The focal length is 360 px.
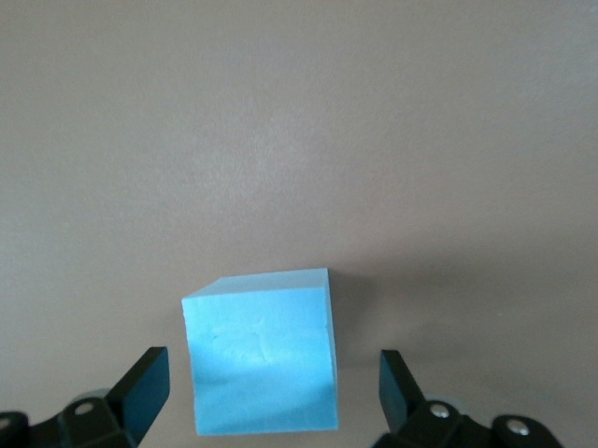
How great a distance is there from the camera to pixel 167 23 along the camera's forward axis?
0.211m

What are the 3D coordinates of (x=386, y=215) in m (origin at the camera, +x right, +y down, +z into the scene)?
(0.047, -0.006, 0.201)

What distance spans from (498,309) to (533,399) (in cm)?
5.3

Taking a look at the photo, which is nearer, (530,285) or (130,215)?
(530,285)

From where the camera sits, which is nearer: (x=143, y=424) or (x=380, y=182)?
(x=143, y=424)

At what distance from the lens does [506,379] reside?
196mm

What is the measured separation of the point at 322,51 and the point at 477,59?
0.085 metres

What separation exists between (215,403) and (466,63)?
0.691ft

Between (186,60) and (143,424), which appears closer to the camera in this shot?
(143,424)

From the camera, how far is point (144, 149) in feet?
0.701

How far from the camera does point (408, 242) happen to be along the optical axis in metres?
0.200

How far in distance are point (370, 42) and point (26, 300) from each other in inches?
10.14

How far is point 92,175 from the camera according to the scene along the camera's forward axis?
217 mm

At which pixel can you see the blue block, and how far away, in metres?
[263, 364], 0.147 metres

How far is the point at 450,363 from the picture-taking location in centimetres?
19.9

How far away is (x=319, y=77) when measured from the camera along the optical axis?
0.203m

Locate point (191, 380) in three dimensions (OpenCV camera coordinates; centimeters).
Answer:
(-6.5, 9.2, 21.3)

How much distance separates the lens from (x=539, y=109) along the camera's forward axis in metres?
0.193
